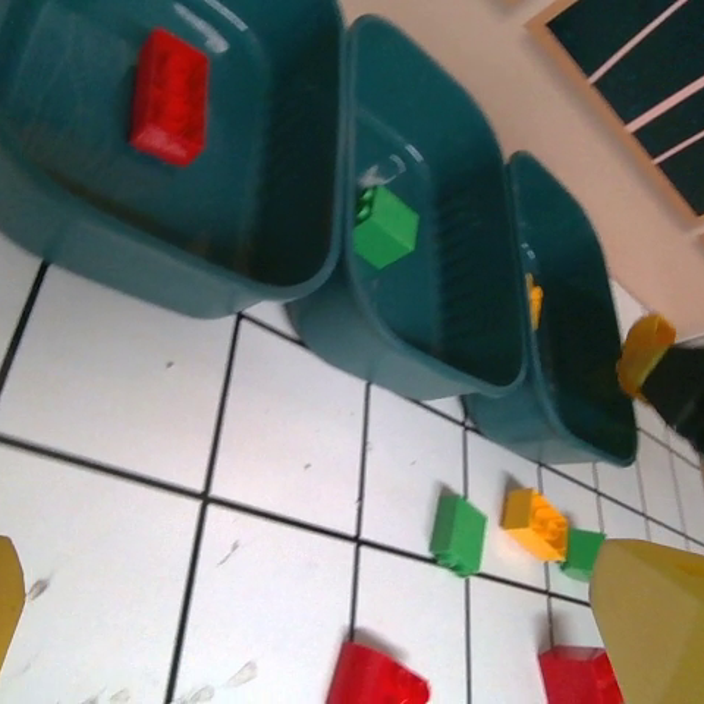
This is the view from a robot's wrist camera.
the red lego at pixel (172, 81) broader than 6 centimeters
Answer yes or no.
no

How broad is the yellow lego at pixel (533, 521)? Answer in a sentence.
It measures about 3.5 centimeters.

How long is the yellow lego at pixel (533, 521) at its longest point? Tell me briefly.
5.8 centimeters, roughly.

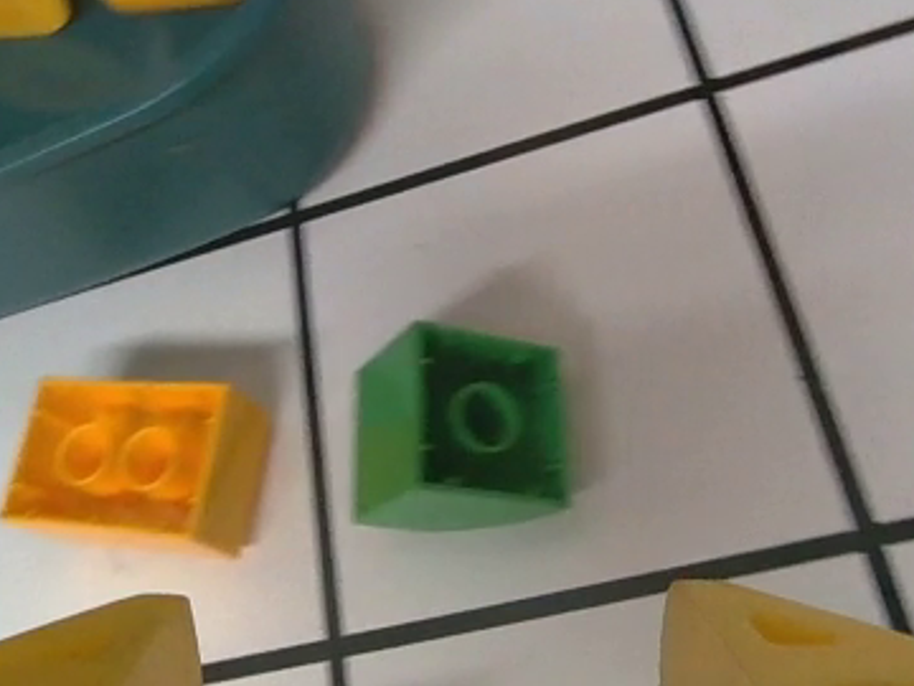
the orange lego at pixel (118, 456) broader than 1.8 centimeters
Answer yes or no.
yes

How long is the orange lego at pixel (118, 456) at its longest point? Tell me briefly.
5.1 centimeters, roughly.

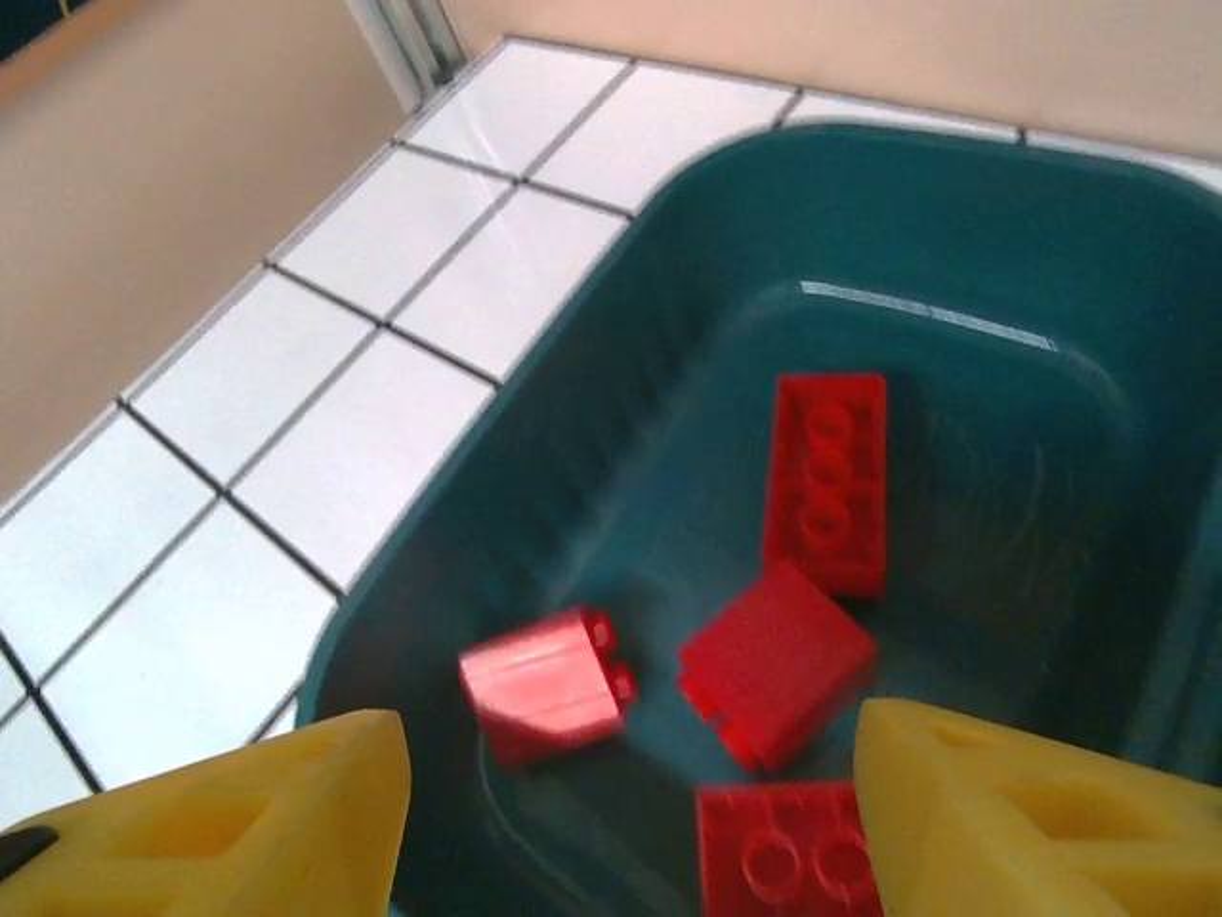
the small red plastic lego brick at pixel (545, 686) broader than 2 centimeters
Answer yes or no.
yes

